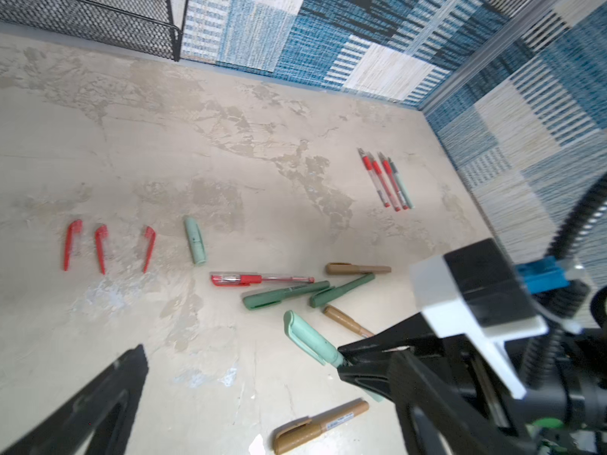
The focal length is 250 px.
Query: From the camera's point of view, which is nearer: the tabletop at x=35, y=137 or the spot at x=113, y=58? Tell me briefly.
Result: The tabletop at x=35, y=137, by the look of it.
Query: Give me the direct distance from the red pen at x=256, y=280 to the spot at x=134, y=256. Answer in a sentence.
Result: My estimate is 14.7 cm.
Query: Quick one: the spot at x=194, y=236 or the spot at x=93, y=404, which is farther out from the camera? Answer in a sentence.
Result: The spot at x=194, y=236, it's more distant.
